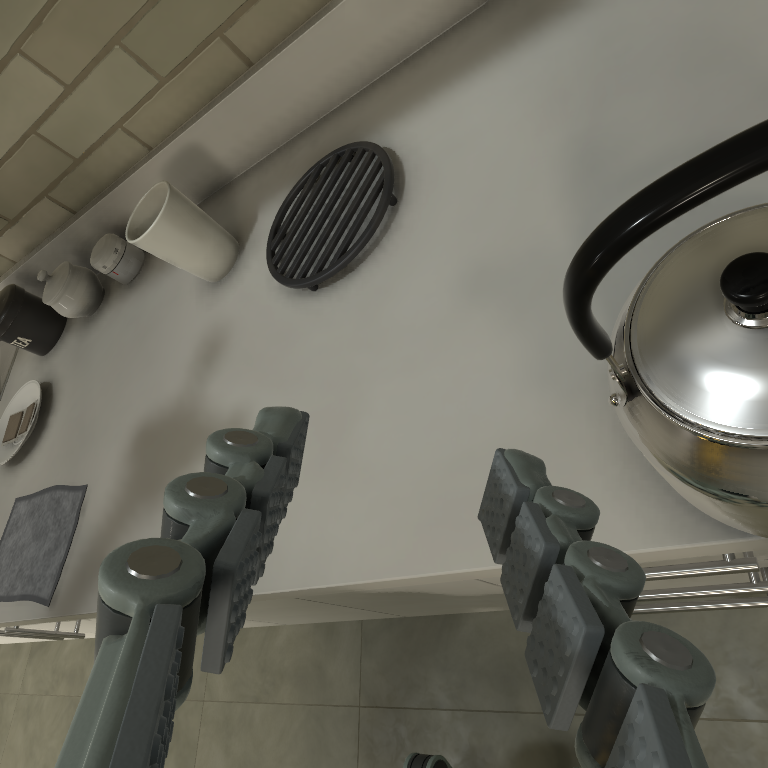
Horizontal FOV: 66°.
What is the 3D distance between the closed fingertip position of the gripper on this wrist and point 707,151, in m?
0.137

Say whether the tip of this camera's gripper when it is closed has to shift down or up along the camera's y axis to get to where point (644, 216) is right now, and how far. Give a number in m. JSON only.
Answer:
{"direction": "up", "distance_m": 0.080}

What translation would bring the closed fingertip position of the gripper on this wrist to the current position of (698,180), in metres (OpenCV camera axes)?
(0.089, -0.088, 0.025)

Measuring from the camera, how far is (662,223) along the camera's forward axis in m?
0.180

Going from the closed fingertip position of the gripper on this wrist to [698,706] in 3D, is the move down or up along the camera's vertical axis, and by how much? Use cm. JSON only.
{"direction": "down", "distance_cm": 1.9}

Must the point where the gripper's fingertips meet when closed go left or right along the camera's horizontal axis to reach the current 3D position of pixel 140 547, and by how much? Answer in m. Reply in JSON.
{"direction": "left", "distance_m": 0.040}

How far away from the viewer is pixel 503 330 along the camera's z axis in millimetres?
444

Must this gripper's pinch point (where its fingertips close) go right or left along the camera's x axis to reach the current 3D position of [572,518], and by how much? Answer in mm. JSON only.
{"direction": "right", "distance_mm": 39}

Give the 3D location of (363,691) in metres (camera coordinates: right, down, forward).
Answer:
(-0.049, 0.729, 1.391)

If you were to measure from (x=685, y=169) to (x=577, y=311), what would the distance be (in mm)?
57

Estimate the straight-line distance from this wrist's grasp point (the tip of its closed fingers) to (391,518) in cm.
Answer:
30.4

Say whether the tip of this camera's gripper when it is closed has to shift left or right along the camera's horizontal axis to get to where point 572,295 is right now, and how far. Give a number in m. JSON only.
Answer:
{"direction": "right", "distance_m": 0.064}

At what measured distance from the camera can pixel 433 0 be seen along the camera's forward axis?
62.4 cm

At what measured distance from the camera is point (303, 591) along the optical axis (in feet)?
1.561

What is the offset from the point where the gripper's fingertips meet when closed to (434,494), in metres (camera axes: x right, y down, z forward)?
(0.034, 0.052, 0.279)

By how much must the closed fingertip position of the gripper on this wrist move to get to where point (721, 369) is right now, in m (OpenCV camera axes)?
(0.131, -0.034, 0.086)

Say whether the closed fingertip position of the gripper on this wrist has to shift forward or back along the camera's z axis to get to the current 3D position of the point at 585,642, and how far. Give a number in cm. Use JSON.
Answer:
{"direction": "back", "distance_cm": 5.2}

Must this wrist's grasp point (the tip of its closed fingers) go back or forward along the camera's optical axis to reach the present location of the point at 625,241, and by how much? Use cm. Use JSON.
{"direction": "forward", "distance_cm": 3.9}

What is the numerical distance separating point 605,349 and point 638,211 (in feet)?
0.226
